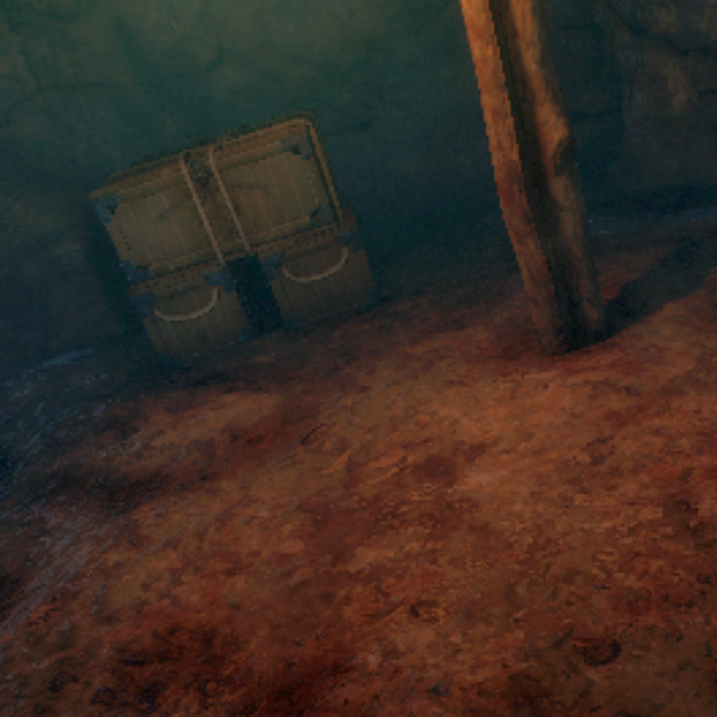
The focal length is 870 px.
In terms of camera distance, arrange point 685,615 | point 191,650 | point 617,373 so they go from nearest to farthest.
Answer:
point 685,615 → point 191,650 → point 617,373

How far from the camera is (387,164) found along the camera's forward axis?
39.1ft

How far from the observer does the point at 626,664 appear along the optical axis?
3059 mm

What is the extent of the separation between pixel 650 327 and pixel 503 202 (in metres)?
1.36

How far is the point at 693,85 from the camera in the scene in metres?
8.72

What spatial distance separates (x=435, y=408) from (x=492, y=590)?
2.18m

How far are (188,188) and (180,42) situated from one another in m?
4.28

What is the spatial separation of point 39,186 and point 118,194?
3.72m

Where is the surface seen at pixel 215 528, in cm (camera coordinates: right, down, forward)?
(-84, 104, 521)

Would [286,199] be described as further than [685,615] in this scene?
Yes

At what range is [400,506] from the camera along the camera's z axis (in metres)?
4.80

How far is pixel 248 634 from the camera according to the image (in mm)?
4060

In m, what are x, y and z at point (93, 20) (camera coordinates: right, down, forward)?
(-3.02, -3.80, 11.57)

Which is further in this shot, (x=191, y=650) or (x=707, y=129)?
(x=707, y=129)

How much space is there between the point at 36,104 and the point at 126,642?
947cm

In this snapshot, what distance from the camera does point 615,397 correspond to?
5086 millimetres

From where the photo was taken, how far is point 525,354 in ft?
20.9

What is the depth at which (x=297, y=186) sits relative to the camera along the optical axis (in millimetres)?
8420

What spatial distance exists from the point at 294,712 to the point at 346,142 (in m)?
9.62

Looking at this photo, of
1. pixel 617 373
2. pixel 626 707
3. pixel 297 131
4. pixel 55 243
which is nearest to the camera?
pixel 626 707

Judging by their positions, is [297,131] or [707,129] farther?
[707,129]

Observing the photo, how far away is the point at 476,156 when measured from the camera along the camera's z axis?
11384mm

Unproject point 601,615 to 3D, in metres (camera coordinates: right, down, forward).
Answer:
(1.00, 1.05, 3.36)
